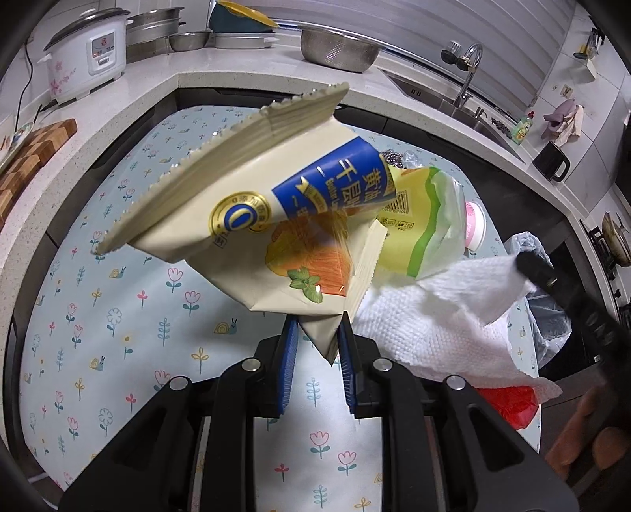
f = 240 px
Q: nearer the camera? the counter near column 148, row 102 or the cream pastry bag near column 252, row 220
A: cream pastry bag
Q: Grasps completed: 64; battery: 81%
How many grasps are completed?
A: 64 grasps
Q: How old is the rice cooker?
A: I can't tell its age from a photo.
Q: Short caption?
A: Gripper holding a cream food packet
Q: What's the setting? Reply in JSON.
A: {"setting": "kitchen"}
